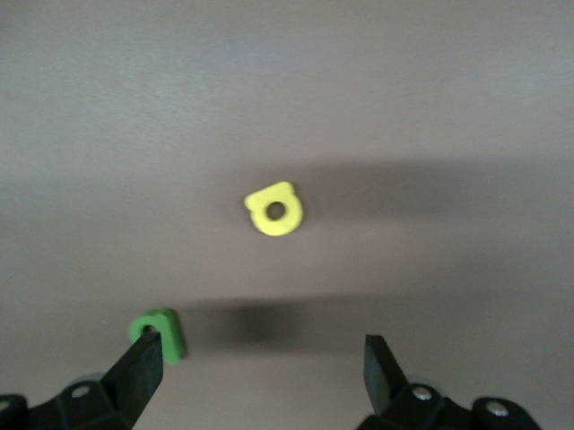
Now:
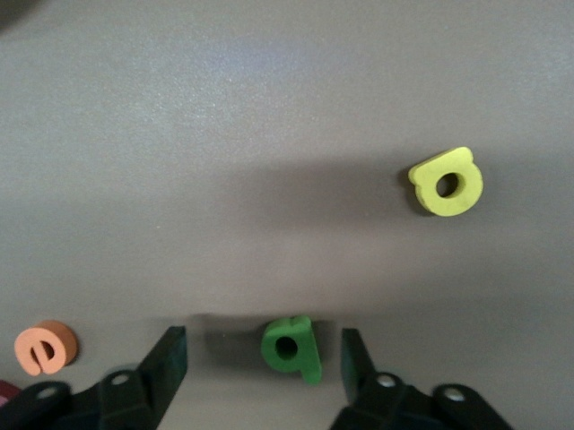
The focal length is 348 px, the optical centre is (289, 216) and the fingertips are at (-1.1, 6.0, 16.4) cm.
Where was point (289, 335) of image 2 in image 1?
[152, 324]
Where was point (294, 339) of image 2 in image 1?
[156, 327]
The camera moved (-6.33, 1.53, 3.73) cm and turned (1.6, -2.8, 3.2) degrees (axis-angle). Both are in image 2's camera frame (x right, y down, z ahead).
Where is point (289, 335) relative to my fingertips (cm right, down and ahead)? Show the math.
In image 1: (152, 324)
Lens distortion: small
Without the rotation = (152, 324) rotated by (-1.6, 2.8, -3.2) degrees = (177, 340)
Parallax in x = 177 − 289 = -112 px
Pixels from centre = 177 − 289 = -112 px
Depth = (focal length × move right − pixels from centre × move ahead) ÷ parallax = (348 × (-6.33) − (-112) × 3.73) ÷ (-112) = (-2202.84 − (-417.76)) ÷ (-112) = -1785.08 ÷ (-112) = 15.9 cm
Right of the camera = (x − centre x) × depth ÷ focal length = (289 − 289) × 15.9 ÷ 348 = 0.0 cm
Down from the camera = (y − centre y) × depth ÷ focal length = (335 − 216) × 15.9 ÷ 348 = 5.4 cm
From the fingertips = (right, down, depth) − fingertips = (0.0, 5.4, 15.9) − (-1.1, 6.0, 16.4) = (1.1, -0.6, -0.5) cm
Between the fingers? yes
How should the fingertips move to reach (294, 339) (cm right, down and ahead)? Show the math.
In image 1: (156, 327)
Lens distortion: small
Without the rotation = (156, 327) rotated by (-1.6, 2.8, -3.2) degrees = (181, 343)
Parallax in x = 181 − 294 = -113 px
Pixels from centre = 181 − 289 = -108 px
Depth = (focal length × move right − pixels from centre × move ahead) ÷ parallax = (348 × (-6.33) − (-108) × 3.73) ÷ (-113) = (-2202.84 − (-402.84)) ÷ (-113) = -1800 ÷ (-113) = 15.9 cm
Right of the camera = (x − centre x) × depth ÷ focal length = (294 − 289) × 15.9 ÷ 348 = 0.2 cm
Down from the camera = (y − centre y) × depth ÷ focal length = (339 − 216) × 15.9 ÷ 348 = 5.6 cm
From the fingertips = (right, down, depth) − fingertips = (0.2, 5.6, 15.9) − (-1.1, 6.0, 16.4) = (1.3, -0.4, -0.5) cm
Between the fingers? yes
